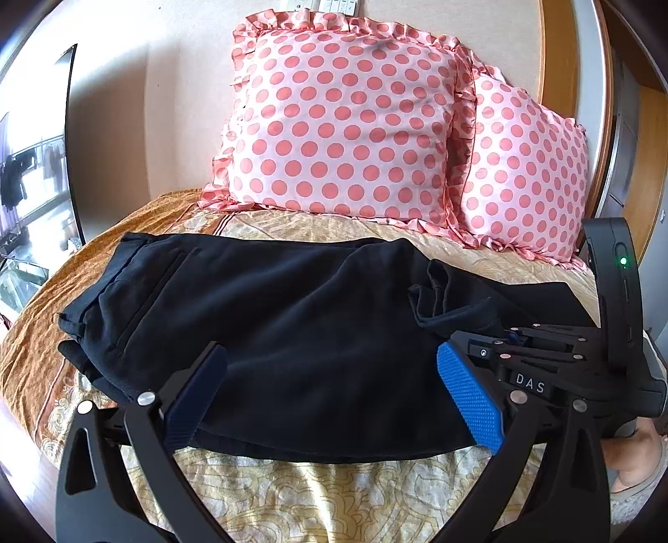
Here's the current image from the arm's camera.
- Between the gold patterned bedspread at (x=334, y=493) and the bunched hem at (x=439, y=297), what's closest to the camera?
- The gold patterned bedspread.
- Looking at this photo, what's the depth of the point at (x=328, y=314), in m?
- 0.217 m.
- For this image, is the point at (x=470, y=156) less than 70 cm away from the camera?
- Yes.
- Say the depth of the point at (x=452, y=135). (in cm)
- 46.6 cm.
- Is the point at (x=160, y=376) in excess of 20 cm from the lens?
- No.
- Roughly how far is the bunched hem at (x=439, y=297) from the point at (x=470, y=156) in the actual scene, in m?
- 0.396 m.
